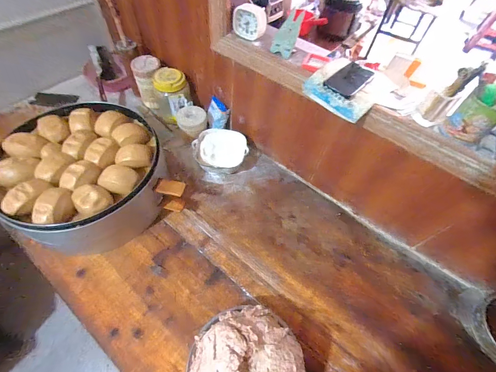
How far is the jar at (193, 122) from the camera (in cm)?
100.9
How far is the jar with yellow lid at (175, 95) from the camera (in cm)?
100.5
